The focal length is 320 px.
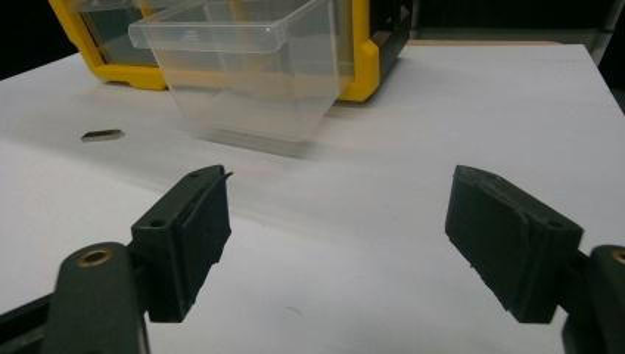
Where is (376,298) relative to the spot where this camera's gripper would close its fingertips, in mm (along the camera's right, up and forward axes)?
(21, -50, 36)

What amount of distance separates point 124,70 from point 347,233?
1.243ft

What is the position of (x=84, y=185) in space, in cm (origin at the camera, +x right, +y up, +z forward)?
(-17.7, -0.7, 24.8)

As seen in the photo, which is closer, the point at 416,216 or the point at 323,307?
the point at 323,307

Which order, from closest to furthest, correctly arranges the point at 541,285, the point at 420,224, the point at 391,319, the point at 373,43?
the point at 541,285
the point at 391,319
the point at 420,224
the point at 373,43

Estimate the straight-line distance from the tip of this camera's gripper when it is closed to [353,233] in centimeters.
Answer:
7.5

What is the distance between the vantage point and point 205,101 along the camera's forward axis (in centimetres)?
23.8

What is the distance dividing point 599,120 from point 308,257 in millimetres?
251

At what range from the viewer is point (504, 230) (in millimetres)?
75

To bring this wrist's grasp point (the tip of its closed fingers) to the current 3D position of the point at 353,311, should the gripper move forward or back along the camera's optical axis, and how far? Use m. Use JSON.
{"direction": "forward", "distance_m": 0.032}

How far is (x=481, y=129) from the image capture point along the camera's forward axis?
0.830ft

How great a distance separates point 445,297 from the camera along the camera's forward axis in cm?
14.6

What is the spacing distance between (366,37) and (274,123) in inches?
4.24

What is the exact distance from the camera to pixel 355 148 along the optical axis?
0.250 metres

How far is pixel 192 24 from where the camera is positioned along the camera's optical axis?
0.190 m

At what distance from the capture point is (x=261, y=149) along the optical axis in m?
0.263

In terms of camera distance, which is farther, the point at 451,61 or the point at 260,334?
the point at 451,61

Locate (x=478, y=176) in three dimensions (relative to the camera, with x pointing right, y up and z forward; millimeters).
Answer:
(47, 0, 90)

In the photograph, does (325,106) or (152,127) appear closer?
(325,106)

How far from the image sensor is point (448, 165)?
22.1 cm

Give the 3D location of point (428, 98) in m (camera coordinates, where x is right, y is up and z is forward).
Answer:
(0.111, 0.075, 0.304)

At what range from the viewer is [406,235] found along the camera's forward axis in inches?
6.95

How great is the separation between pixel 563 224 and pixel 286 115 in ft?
0.562

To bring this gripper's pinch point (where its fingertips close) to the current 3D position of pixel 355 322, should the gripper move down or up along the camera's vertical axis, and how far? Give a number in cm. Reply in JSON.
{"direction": "down", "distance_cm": 5.7}

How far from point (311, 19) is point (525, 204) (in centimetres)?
17.0

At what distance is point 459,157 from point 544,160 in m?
0.054

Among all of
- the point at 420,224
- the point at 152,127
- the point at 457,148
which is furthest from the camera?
the point at 152,127
